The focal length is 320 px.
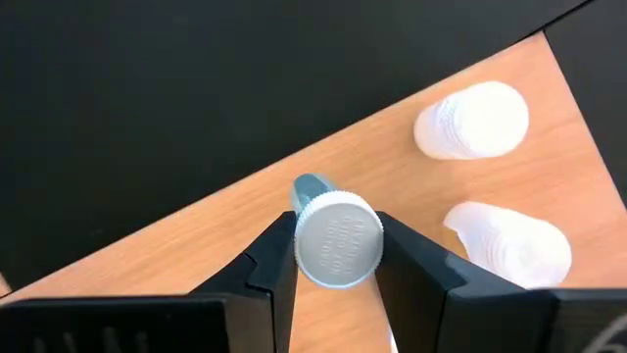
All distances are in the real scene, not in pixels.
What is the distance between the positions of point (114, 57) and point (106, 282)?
6.55 inches

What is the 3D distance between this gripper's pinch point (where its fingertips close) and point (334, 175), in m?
0.09

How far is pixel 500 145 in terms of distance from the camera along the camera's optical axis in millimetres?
132

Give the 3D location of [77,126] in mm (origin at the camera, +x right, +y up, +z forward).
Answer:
(-184, 38, 248)

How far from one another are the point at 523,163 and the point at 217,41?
224 mm

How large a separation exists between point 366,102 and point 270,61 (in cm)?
7.8

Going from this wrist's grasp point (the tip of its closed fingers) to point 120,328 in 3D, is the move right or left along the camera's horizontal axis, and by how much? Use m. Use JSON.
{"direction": "left", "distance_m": 0.032}

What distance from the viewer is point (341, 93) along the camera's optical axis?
0.24 metres

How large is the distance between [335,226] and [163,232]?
152mm

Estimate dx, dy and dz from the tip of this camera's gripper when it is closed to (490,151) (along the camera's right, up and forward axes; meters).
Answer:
(0.064, 0.029, 0.024)

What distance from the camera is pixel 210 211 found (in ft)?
0.65

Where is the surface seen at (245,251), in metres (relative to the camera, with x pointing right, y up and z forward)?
(-0.016, -0.018, 0.077)

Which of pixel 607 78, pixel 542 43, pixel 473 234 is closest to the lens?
pixel 473 234

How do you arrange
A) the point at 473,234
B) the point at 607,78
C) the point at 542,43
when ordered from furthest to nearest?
the point at 607,78 → the point at 542,43 → the point at 473,234

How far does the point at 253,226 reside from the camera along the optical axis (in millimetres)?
198

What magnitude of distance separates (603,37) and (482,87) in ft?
0.58

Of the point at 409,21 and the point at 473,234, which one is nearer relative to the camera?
the point at 473,234

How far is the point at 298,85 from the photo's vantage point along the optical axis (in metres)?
0.24

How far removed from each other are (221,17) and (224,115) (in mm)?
74

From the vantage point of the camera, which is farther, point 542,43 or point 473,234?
point 542,43

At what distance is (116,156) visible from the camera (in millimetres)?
247

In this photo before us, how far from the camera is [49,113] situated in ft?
0.81

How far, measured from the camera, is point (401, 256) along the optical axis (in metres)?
0.08

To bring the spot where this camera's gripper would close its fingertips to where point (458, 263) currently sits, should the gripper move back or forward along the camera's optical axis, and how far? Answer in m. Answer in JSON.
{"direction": "back", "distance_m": 0.040}

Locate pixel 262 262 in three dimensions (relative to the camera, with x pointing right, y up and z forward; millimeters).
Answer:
(-11, -19, 71)

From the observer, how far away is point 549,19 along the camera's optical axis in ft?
0.75
